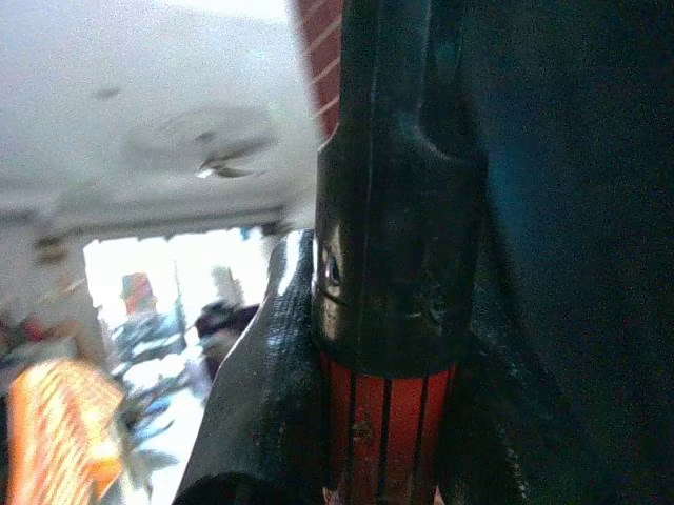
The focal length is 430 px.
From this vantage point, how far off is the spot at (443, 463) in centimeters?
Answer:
6.3 centimeters
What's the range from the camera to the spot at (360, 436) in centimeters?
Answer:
6.3 centimeters
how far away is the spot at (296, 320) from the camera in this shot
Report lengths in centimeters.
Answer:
6.6 centimeters
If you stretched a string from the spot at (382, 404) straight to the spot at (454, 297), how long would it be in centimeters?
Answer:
1.8 centimeters
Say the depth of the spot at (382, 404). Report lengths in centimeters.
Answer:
6.0 centimeters
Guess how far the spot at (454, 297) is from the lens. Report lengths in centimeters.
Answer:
5.7 centimeters
